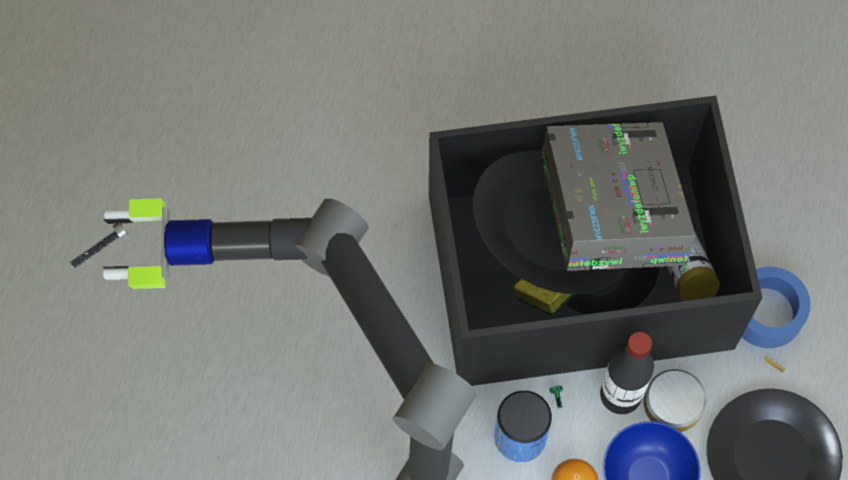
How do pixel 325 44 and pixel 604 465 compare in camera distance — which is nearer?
pixel 604 465

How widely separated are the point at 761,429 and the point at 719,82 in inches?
21.53

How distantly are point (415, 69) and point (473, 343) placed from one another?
21.47 inches

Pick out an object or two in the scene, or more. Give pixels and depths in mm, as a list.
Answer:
- bottle (628, 375): 2334 mm

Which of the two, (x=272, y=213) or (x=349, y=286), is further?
(x=272, y=213)

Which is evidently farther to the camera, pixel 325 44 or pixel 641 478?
pixel 325 44

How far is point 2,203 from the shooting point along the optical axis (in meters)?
2.594

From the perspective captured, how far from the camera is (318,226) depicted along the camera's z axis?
2127 millimetres

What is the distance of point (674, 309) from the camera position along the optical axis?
7.557ft

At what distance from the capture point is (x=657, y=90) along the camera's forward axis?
266.6cm

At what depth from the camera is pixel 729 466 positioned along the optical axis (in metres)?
2.443

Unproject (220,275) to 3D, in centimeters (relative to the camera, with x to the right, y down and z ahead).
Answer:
(-29.6, 5.2, 255.4)

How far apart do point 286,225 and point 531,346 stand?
41.6 cm

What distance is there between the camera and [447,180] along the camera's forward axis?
2.534 metres

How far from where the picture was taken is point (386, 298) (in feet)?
6.722

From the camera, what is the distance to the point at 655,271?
2.512 metres

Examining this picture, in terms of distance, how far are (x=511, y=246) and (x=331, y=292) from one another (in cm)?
32.2

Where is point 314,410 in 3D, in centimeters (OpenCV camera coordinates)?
(-15.5, 24.1, 247.9)
